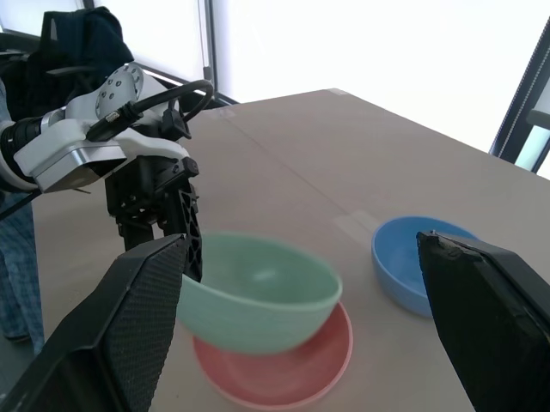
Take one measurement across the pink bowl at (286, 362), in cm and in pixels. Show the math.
Real span: about 11.2 cm
Edge pixels: (210, 380), (352, 347)
Apparent span = sqrt((352 - 210)^2 + (380 - 347)^2) = 146 px
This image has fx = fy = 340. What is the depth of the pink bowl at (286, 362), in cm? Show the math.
Depth = focal length * real span / apparent span = 340 * 11.2 / 146 = 26.1 cm
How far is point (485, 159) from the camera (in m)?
0.652
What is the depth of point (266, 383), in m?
0.279
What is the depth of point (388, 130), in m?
0.748
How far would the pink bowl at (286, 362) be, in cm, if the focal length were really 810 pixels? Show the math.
Depth = focal length * real span / apparent span = 810 * 11.2 / 146 = 62.1 cm
